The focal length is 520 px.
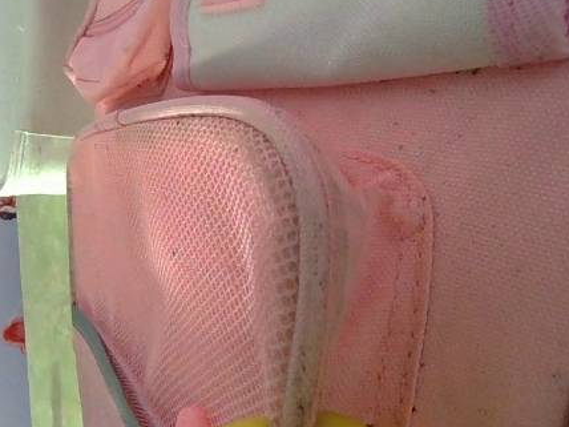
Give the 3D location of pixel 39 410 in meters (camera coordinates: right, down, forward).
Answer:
(-0.296, 0.237, 0.606)

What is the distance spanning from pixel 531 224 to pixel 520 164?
0.040ft

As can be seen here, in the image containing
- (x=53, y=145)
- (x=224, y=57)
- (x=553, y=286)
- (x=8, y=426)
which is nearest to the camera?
(x=553, y=286)

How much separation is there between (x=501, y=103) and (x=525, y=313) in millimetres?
43

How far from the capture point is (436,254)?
11.6 cm

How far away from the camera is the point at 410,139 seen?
12.3cm

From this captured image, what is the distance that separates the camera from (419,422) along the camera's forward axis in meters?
0.115

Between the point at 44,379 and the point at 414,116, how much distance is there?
0.603m

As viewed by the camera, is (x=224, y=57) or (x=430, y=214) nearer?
(x=430, y=214)

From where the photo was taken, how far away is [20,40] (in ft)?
1.153

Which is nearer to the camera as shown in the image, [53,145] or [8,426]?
[53,145]

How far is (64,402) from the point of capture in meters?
0.550

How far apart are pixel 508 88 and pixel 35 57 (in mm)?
334

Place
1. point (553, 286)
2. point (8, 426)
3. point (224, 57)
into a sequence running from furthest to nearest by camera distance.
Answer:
point (8, 426) → point (224, 57) → point (553, 286)

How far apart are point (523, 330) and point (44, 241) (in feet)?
1.879

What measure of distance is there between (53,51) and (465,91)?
325 millimetres

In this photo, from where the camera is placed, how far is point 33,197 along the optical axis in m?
0.601

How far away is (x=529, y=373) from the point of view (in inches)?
4.05

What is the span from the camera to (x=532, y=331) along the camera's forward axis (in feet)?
0.339

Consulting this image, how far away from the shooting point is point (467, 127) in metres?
0.113

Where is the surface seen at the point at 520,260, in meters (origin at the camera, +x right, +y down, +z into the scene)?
(0.048, 0.009, 0.104)

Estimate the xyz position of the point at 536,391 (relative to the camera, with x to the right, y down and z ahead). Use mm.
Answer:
(51, 36, 102)

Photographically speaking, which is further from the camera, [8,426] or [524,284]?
[8,426]
